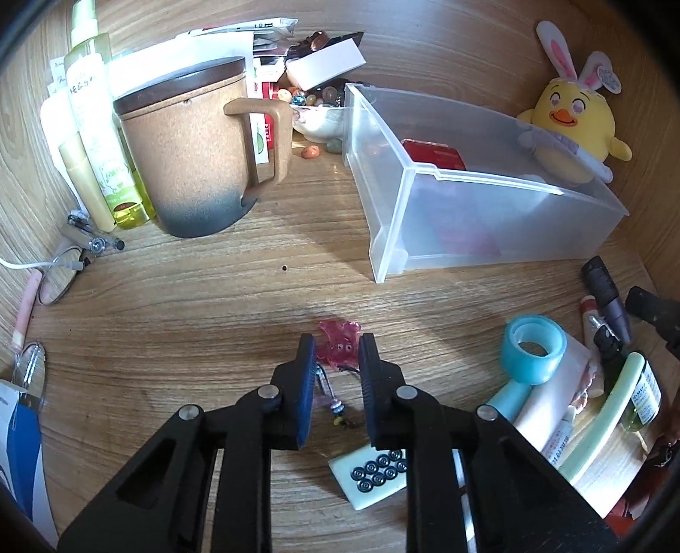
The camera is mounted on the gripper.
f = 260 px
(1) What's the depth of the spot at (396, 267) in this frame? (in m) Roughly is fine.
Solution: roughly 0.15m
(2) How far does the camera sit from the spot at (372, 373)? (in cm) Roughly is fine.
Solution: roughly 9cm
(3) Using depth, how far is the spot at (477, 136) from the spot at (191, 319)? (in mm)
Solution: roughly 312mm
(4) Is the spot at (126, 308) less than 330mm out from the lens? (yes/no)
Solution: yes
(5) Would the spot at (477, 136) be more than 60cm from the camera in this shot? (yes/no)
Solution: no
